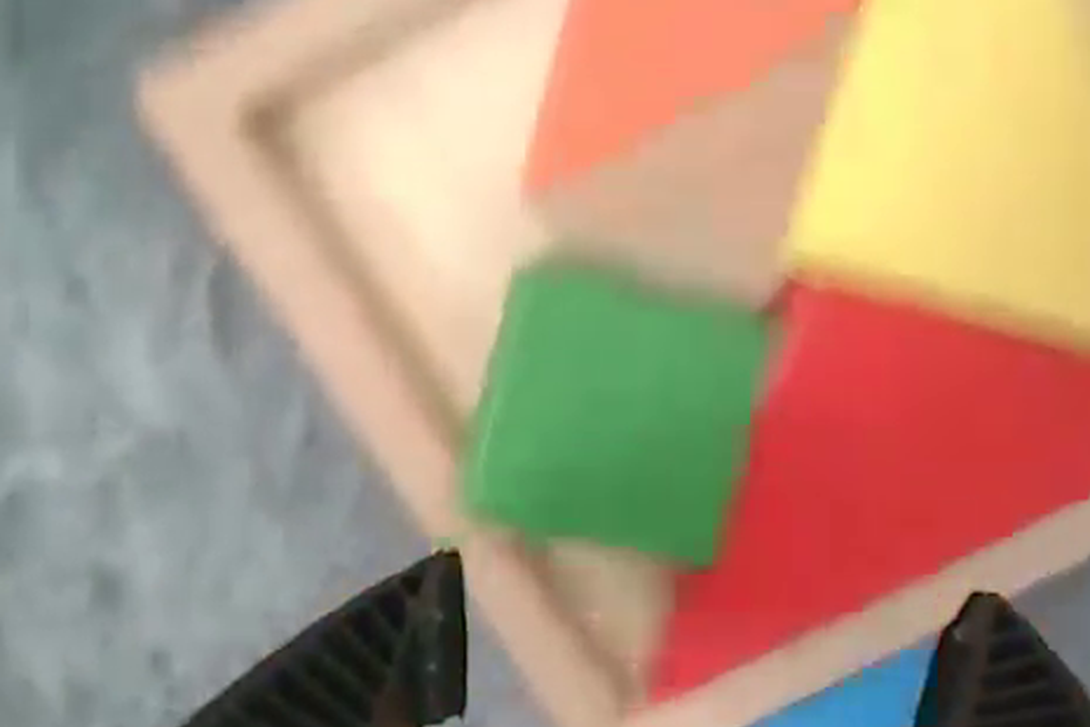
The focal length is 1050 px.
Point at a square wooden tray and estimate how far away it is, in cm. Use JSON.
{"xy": [397, 397], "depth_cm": 14.5}
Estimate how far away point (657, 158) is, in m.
0.138
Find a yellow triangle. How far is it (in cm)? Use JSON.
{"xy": [1018, 123], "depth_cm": 13.7}
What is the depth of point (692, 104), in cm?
13.6
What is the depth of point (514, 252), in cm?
14.7
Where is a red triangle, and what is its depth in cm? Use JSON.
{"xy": [924, 472], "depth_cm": 14.9}
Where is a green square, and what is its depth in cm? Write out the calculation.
Location: (608, 413)
Endpoints: (485, 377), (746, 454)
Span in pixels = sqrt((746 - 485)^2 + (454 - 377)^2) = 272 px
True span ≈ 3.7 cm
Distance = focal length * true span / span in pixels = 1050 * 3.7 / 272 = 14.3 cm
